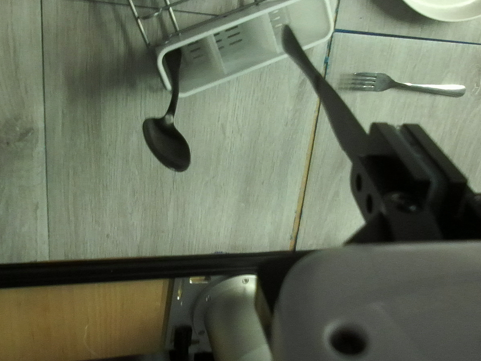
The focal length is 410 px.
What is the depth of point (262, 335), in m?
0.465
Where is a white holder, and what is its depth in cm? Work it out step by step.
Position in the image: (244, 41)
Edge pixels: (159, 72), (329, 8)
Size in the image = √((329 − 159)² + (72 − 8)²) = 182 px
Real size ≈ 16.5 cm
Distance from the camera = focal length × real size ÷ size in the image = 410 × 16.5 ÷ 182 = 37.2 cm
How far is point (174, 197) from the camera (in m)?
0.503
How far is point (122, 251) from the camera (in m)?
0.511
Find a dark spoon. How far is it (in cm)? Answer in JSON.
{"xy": [167, 144], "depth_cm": 28.7}
